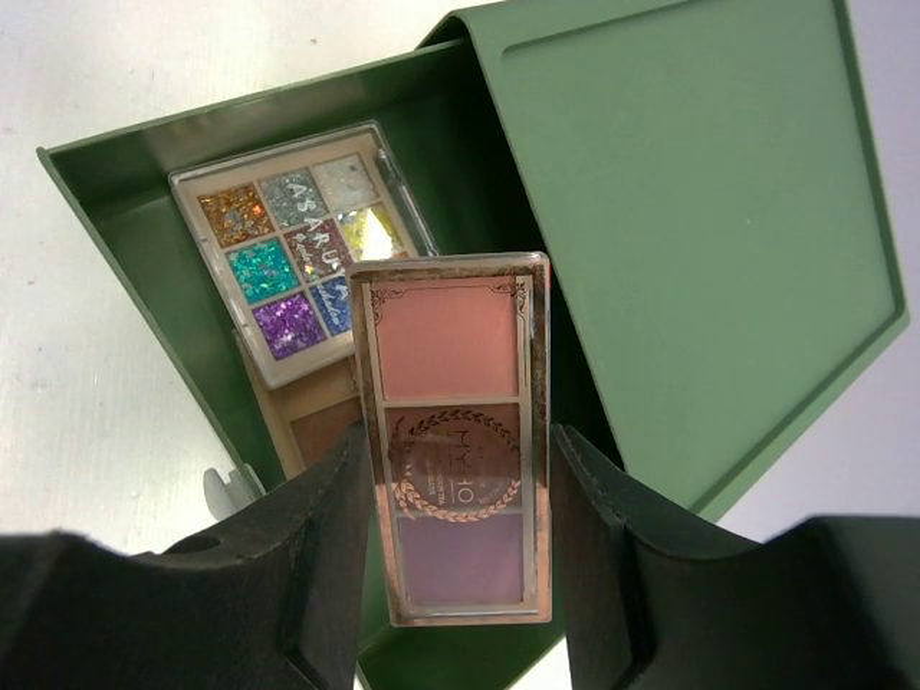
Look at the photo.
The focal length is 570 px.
The green lid sits, compared with the pink three-pan palette @ (452, 351), to the right in the photo.
In the frame, the green lid relative to the multicoloured glitter palette @ (282, 216) is on the right.
The vertical direction in the picture that takes the multicoloured glitter palette @ (282, 216) to the pink three-pan palette @ (452, 351) is down.
the on-screen vertical direction for getting the pink three-pan palette @ (452, 351) to the green lid is up
